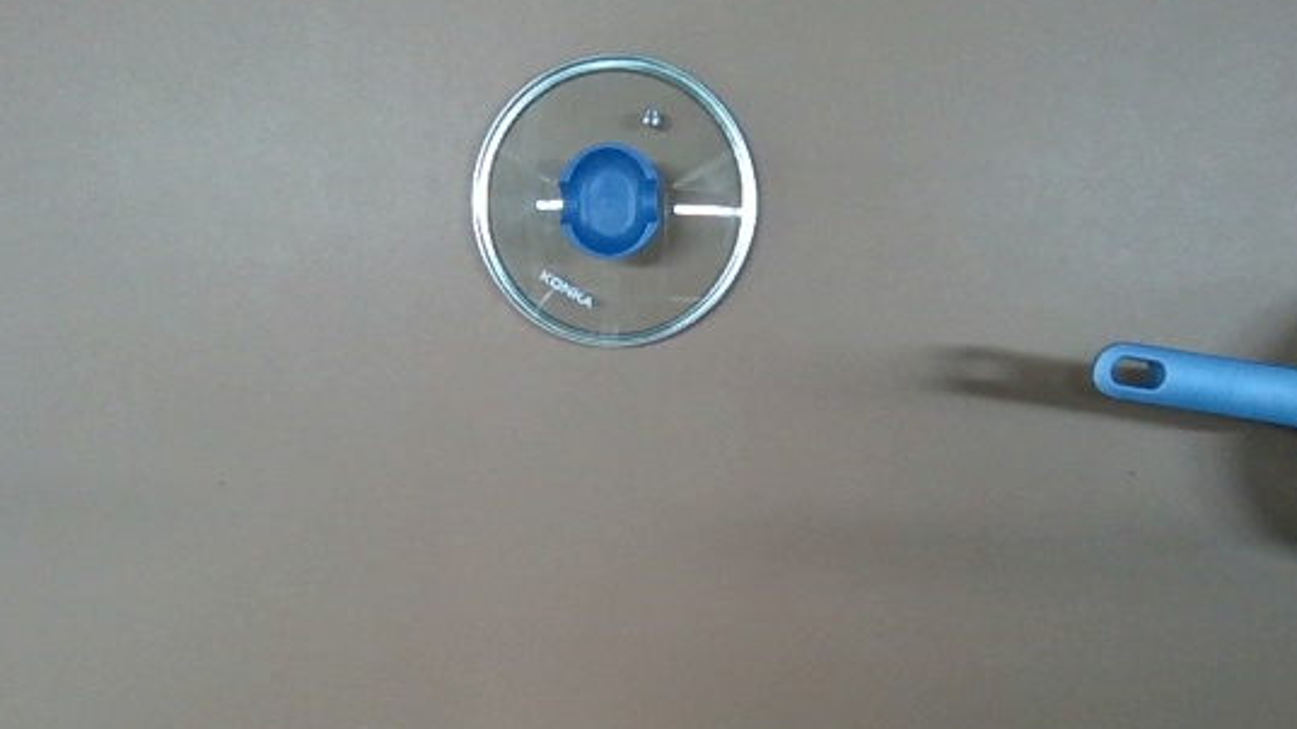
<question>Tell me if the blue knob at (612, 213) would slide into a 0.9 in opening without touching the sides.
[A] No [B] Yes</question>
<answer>A</answer>
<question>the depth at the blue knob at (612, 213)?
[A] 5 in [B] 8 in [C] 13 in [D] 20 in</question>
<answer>D</answer>
